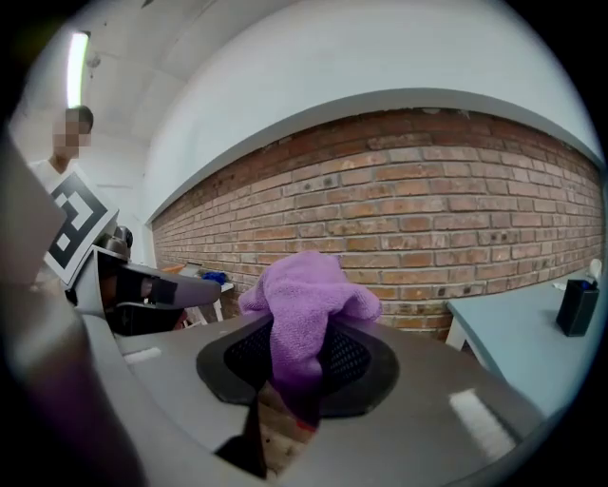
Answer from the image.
Where along the depth axis is the spot at pixel (415, 298), counting from the camera?
[a] 23.1 centimetres
[b] 39.9 centimetres
b
What's the range from the camera to the spot at pixel (178, 192)?
[a] 47.0 centimetres
[b] 25.8 centimetres
[c] 85.7 centimetres
[d] 14.2 centimetres
c
Let me know the depth of the spot at pixel (351, 192).
[a] 13.8 centimetres
[b] 25.4 centimetres
[c] 86.2 centimetres
[d] 46.8 centimetres
d
The spot at pixel (360, 240) — depth?
[a] 90.3 centimetres
[b] 47.0 centimetres
[c] 24.4 centimetres
b
Could you work out the distance between the spot at pixel (388, 136) and the spot at pixel (263, 151)?
[a] 116.1 centimetres
[b] 53.2 centimetres
[c] 253.3 centimetres
[d] 553.0 centimetres
b
